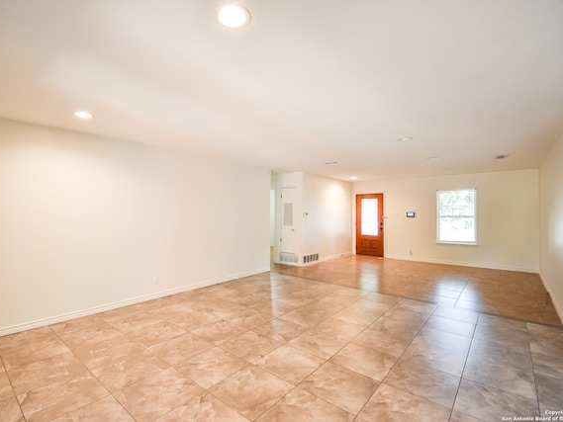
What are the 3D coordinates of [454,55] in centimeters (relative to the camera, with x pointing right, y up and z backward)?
(120, 108, -191)

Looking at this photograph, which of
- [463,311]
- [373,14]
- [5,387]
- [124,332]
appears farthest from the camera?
[463,311]

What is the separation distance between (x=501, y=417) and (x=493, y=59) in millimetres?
2554

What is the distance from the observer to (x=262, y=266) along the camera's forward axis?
21.5ft

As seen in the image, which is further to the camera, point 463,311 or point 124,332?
point 463,311

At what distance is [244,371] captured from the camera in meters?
2.47

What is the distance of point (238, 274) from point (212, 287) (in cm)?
82

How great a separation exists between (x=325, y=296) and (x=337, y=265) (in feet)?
9.68

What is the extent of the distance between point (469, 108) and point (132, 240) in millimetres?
4832

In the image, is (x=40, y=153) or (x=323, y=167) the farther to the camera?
(x=323, y=167)

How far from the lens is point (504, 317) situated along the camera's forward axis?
12.8 ft

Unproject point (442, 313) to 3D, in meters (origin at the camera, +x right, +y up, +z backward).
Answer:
(2.35, -1.51, -4.01)

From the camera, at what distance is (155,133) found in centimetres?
375

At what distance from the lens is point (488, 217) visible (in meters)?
7.27

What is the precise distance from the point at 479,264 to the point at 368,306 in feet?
16.7

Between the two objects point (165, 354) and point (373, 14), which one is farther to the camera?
point (165, 354)

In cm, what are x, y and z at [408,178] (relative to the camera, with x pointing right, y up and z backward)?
(390, 100, -844)

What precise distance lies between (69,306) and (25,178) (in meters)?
1.80

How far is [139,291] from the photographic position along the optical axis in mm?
4286

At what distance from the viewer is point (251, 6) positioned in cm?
142

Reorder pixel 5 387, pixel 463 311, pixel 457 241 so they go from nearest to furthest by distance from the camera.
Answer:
pixel 5 387, pixel 463 311, pixel 457 241

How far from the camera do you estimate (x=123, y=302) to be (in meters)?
4.09

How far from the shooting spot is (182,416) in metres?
1.88
